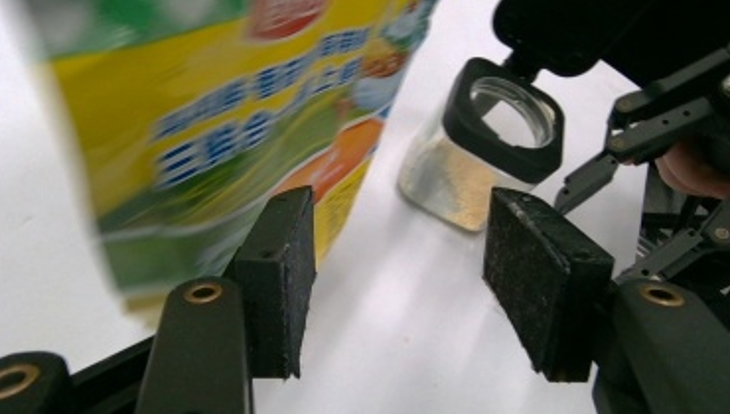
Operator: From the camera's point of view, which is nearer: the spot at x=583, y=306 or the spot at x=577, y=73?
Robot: The spot at x=583, y=306.
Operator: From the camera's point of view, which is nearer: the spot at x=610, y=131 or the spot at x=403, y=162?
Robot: The spot at x=610, y=131.
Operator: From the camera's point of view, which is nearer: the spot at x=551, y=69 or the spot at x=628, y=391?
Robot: The spot at x=628, y=391.
